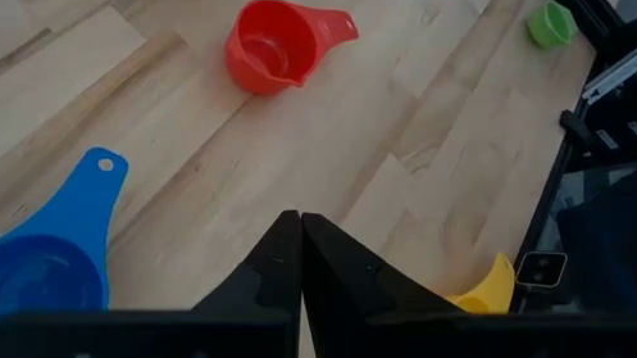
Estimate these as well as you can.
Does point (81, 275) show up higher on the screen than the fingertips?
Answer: no
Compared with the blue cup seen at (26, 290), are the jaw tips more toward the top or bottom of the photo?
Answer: top
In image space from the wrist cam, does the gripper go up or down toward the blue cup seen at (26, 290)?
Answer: down
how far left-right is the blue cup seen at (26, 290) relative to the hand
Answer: 15.9 centimeters left
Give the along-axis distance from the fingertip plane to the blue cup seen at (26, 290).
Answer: 11.5 centimeters
